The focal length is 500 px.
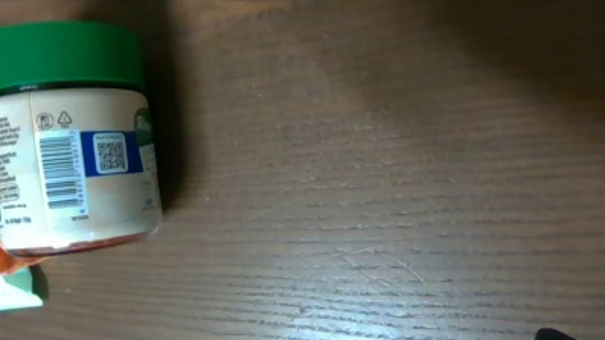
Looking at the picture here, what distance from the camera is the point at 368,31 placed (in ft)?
0.651

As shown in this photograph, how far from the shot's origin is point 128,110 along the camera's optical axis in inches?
7.59

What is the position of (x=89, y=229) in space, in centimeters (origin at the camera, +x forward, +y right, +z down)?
(17.6, -7.9, 2.2)

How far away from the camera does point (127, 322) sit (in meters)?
0.241

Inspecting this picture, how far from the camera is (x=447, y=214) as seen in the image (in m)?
0.193

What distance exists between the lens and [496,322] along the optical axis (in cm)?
19.0

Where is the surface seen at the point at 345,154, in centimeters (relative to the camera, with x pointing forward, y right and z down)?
(20.3, 1.7, -0.6)

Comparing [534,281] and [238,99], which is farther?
[238,99]

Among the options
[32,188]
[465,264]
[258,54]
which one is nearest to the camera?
[32,188]

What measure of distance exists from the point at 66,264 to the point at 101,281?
0.93 inches

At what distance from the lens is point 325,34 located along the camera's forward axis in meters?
0.203

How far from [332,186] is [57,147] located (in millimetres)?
107

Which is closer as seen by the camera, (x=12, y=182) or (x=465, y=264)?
(x=12, y=182)

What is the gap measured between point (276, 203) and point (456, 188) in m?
0.073

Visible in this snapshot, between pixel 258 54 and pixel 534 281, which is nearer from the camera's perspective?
pixel 534 281

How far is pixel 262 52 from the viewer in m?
0.212

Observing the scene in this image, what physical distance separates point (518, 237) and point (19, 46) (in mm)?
195

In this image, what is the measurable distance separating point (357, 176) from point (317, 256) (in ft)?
0.126

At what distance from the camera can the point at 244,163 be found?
217mm

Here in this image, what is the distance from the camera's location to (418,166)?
0.195 metres

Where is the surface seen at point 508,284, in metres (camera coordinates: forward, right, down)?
(0.188, 0.077, 0.043)

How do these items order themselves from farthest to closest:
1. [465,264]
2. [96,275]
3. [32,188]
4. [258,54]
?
[96,275]
[258,54]
[465,264]
[32,188]

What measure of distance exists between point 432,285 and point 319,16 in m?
0.116
